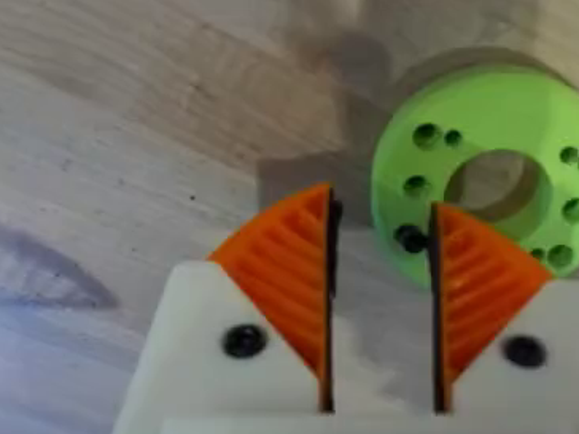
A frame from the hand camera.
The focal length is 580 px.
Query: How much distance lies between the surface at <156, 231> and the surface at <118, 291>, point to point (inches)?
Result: About 1.3 inches
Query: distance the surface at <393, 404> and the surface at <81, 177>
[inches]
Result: About 6.4 inches
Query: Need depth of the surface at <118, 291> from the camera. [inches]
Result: About 10.0 inches
